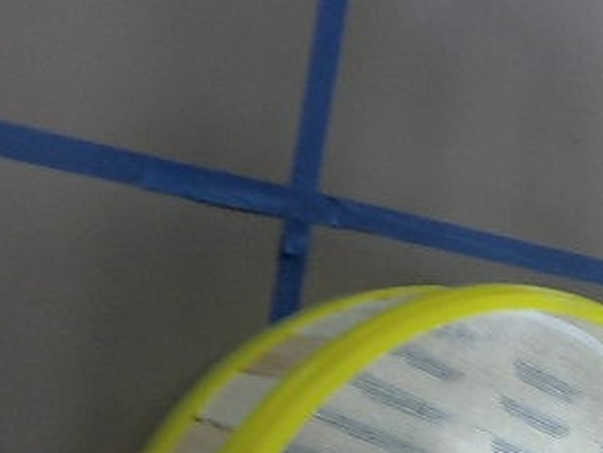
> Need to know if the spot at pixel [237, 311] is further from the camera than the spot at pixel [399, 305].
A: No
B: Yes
B
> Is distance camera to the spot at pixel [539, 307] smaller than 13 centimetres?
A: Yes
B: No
B
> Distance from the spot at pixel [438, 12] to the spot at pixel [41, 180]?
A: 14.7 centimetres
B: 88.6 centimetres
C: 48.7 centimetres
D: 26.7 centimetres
A
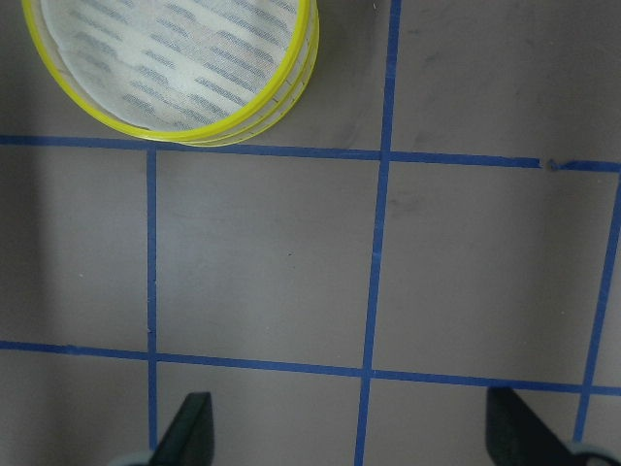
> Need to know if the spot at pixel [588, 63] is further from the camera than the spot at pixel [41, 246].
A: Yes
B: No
B
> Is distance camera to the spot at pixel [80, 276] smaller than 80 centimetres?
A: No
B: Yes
B
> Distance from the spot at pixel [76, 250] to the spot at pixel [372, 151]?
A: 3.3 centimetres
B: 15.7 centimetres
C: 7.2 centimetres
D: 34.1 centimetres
D
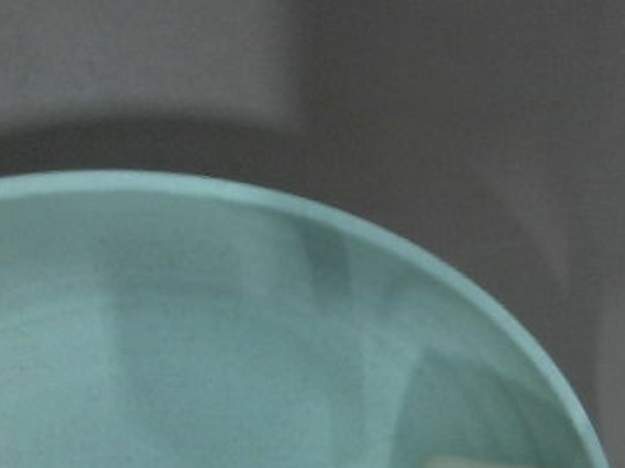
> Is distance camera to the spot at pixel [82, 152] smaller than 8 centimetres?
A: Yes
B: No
B
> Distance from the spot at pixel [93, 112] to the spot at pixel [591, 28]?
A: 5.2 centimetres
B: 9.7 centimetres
B
